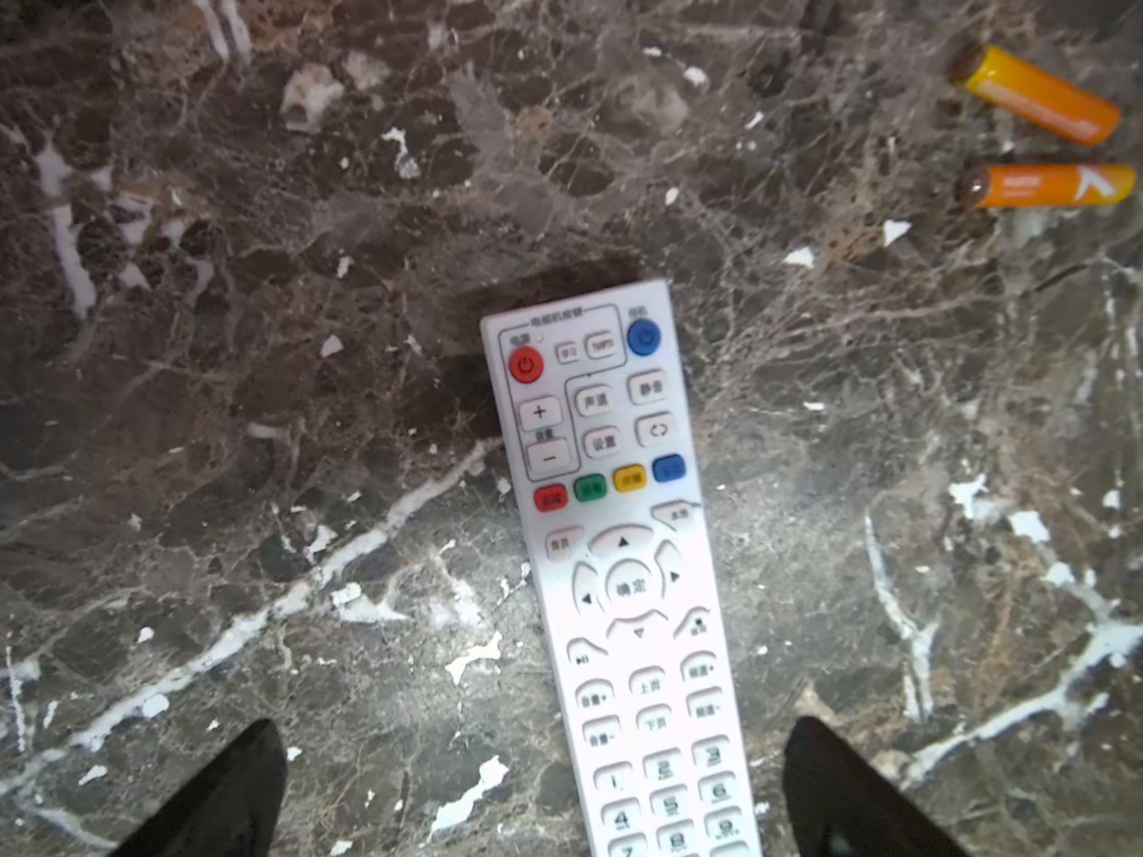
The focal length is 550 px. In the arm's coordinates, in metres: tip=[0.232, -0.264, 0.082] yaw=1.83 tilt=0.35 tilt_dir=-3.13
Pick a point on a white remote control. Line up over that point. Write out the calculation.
White remote control: pixel (585, 361)
Where the gripper would land: (501, 581)
Gap right in the image ≈ 0.021 m
Gap up in the image ≈ 0.061 m
Image right, in the arm's axes = (cos(yaw), sin(yaw)) = (cos(1.83), sin(1.83)) = (-0.256, 0.967)
Image up, in the arm's axes = (-sin(yaw), cos(yaw)) = (-0.967, -0.256)
Move = gap right * image right + gap up * image up = 0.021 * (-0.256, 0.967) + 0.061 * (-0.967, -0.256) = (-0.064, 0.005) m
Target = tip + move = (0.232, -0.264) + (-0.064, 0.005) = (0.168, -0.259) m
Distance to move = sqrt((-0.064)^2 + 0.005^2) = 0.064 m
Lined up already (within 0.02 m)? 0.064 >= 0.02, so no
